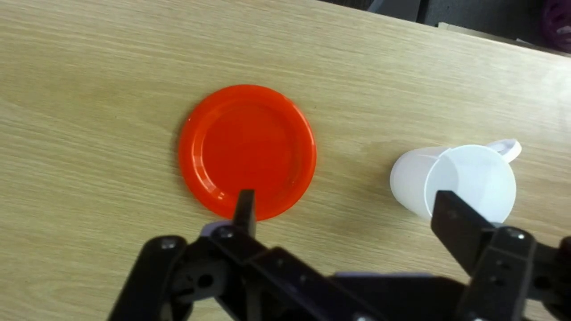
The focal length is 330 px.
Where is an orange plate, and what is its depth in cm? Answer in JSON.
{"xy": [246, 148], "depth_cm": 33.2}
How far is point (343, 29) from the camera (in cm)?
33.4
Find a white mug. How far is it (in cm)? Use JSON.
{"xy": [466, 170], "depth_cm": 29.4}
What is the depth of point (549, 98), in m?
0.345
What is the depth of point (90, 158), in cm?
32.9
